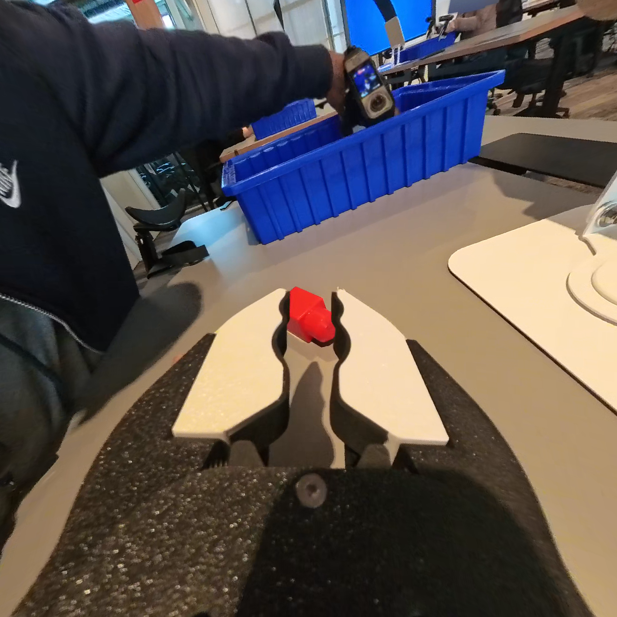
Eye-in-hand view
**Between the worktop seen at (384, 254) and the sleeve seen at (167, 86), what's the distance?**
34.3 cm

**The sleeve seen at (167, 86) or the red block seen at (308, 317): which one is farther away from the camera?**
The sleeve

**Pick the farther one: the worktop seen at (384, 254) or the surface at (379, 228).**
The surface at (379, 228)

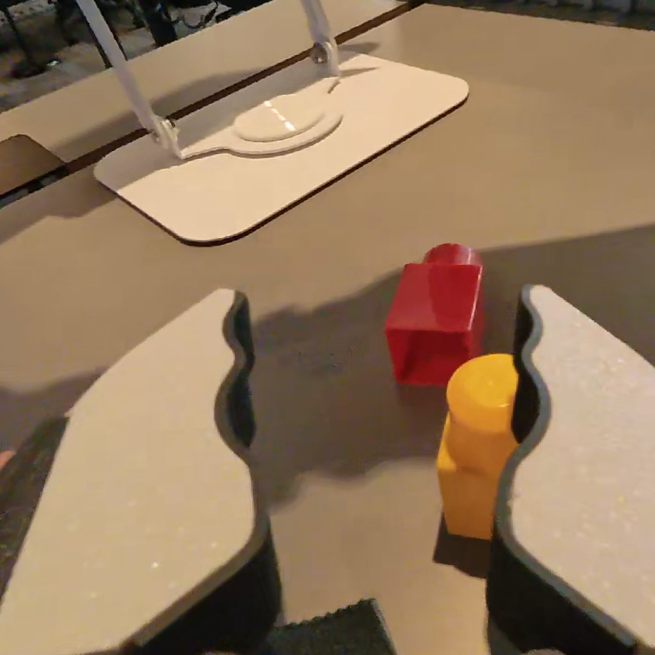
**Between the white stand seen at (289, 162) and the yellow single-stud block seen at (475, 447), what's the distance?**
27.5 cm

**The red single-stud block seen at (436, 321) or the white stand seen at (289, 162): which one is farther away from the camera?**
The white stand

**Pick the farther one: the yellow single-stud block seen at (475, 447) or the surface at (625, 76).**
The surface at (625, 76)

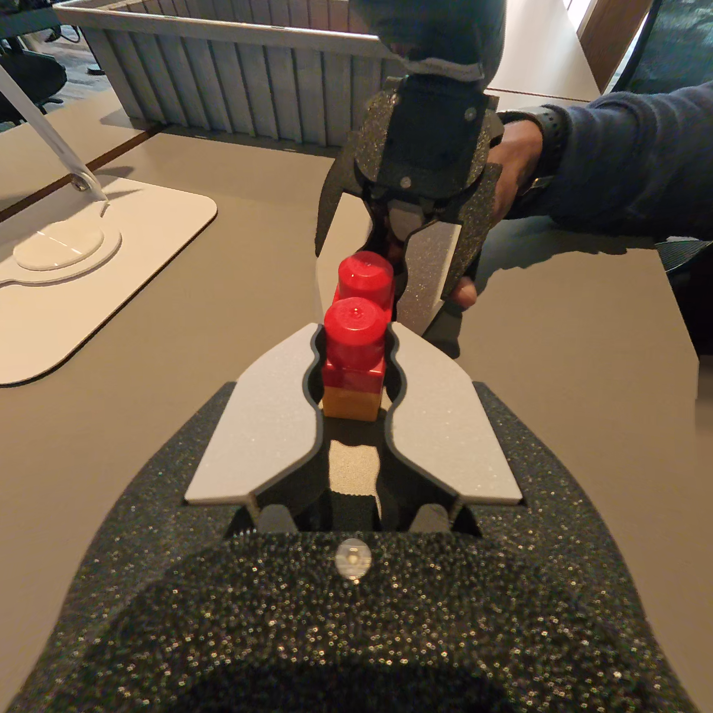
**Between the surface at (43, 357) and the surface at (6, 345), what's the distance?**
3.0 cm

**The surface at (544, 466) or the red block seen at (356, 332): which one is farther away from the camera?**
The red block seen at (356, 332)

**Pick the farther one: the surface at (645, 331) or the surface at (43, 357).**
The surface at (645, 331)

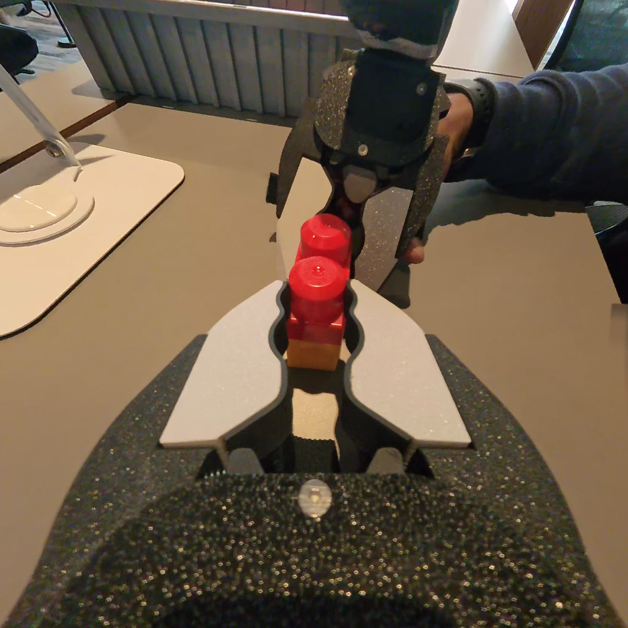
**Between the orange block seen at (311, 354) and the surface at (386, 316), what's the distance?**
6.8 cm

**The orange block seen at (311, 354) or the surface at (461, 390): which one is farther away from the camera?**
The orange block seen at (311, 354)

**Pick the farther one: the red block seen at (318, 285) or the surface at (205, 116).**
The surface at (205, 116)

